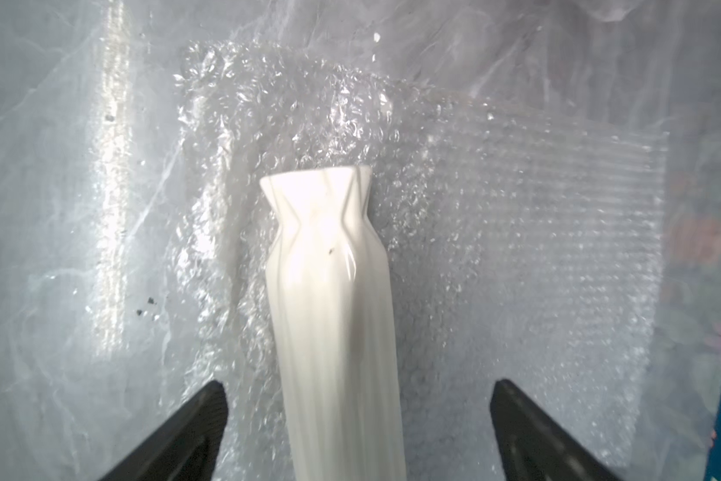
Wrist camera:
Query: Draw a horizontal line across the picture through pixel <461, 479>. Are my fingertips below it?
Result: no
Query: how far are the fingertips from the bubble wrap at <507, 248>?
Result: 18.5 cm
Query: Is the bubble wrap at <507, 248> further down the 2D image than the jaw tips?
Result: no
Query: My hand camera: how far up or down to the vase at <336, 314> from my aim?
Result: 0.4 cm up
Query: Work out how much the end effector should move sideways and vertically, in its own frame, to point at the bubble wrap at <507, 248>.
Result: 12.2 cm right / 2.5 cm down
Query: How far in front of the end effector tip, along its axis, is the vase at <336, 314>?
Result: 3.2 cm
